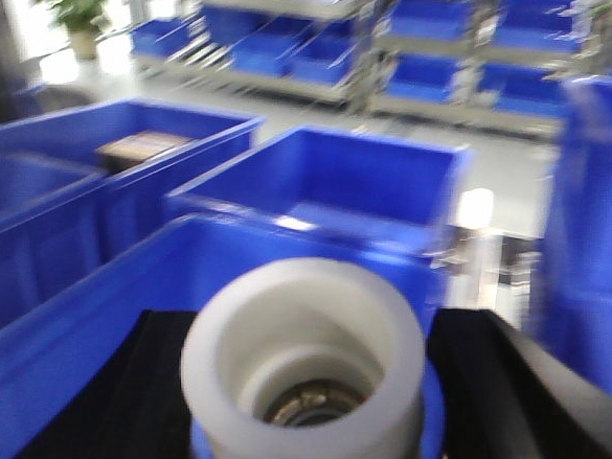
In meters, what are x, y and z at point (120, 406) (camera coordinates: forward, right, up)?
(0.086, -0.030, -0.028)

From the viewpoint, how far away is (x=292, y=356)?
11.6 cm

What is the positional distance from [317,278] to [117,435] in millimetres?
48

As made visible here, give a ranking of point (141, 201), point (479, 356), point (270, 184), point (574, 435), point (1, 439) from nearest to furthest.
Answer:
1. point (574, 435)
2. point (479, 356)
3. point (1, 439)
4. point (141, 201)
5. point (270, 184)

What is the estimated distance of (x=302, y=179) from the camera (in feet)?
3.37

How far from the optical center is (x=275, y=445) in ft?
0.27

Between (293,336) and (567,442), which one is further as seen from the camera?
(293,336)

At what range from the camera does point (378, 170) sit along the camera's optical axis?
976 mm

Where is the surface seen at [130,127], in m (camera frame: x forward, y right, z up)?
(1.085, -0.367, 0.215)

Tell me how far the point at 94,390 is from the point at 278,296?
3.9 cm

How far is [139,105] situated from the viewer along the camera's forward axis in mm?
1076

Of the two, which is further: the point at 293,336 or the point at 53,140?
the point at 53,140

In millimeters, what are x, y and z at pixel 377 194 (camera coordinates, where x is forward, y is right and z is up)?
(995, 137, 67)

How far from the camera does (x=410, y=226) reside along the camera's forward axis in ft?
3.23

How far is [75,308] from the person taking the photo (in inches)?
18.07

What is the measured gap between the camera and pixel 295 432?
8.4 cm

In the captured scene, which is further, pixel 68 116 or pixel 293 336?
pixel 68 116

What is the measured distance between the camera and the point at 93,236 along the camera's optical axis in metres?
0.67

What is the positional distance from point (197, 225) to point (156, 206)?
18.2 cm

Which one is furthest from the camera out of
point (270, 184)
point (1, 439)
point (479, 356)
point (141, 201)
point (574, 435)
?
point (270, 184)

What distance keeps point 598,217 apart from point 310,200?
24.19 inches
